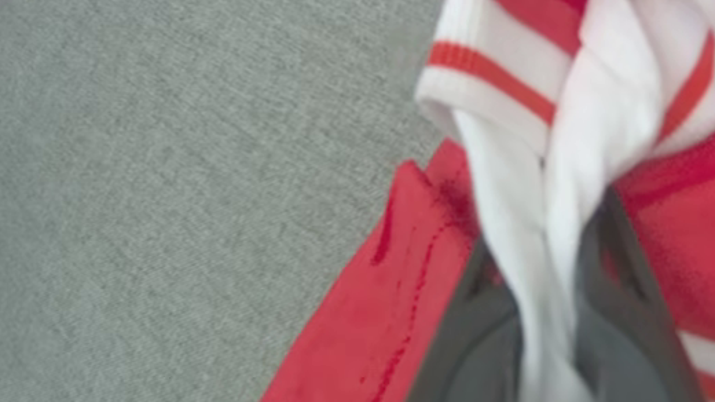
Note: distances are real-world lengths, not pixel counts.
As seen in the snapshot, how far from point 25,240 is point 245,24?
100mm

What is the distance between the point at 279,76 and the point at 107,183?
65mm

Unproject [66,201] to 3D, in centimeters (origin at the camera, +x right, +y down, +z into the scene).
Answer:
(-8.2, -0.1, 22.8)

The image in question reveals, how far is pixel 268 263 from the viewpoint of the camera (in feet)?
0.56

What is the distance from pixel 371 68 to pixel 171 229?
70 mm

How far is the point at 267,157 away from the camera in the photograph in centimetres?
17.9

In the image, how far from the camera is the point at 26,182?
24.5cm

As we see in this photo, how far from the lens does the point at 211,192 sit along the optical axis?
0.19m

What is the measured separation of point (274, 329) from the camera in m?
0.17

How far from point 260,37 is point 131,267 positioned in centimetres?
7.0

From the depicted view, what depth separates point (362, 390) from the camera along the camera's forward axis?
13.8cm

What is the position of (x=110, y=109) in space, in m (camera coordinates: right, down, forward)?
(-0.069, -0.027, 0.223)

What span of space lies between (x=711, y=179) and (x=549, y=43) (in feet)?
0.13

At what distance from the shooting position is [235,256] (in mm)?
180

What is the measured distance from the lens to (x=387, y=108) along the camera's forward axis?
0.16m

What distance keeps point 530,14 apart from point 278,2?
0.11 meters

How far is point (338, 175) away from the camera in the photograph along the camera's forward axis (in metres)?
0.16

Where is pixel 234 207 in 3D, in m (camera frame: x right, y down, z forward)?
(-0.029, 0.001, 0.183)
